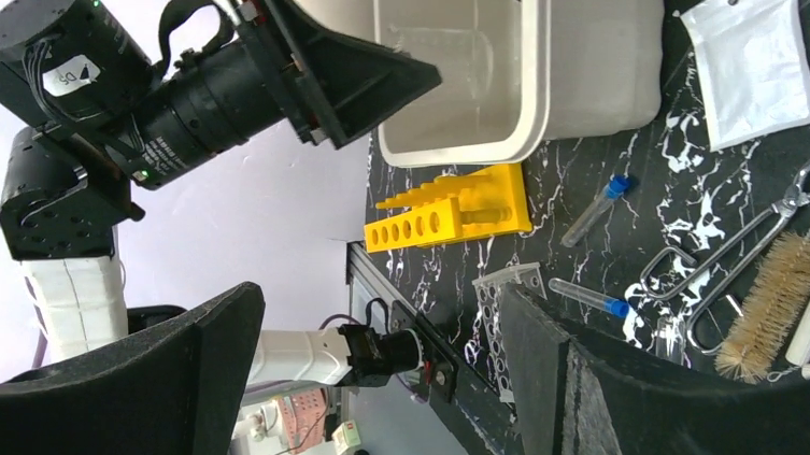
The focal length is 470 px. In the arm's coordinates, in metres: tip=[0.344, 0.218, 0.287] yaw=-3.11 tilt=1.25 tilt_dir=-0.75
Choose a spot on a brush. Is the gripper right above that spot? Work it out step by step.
Brush: pixel (793, 264)
Where the gripper would land: (803, 238)
Error right in the picture ~ -0.001 m
Error up in the picture ~ -0.015 m
Picture right, in the arm's axes = (cos(yaw), sin(yaw)) = (cos(-3.11), sin(-3.11)) = (-1.000, -0.032)
Picture up, in the arm's axes = (-sin(yaw), cos(yaw)) = (0.032, -1.000)
Move = error right * picture right + error up * picture up = -0.001 * (-1.000, -0.032) + (-0.015) * (0.032, -1.000) = (0.001, 0.015) m
New position = tip + move = (0.344, 0.218) + (0.001, 0.015) = (0.345, 0.233) m
Length of the move = sqrt(0.001**2 + 0.015**2) = 0.015 m
Lined up (within 0.02 m)? 0.015 < 0.02, so yes
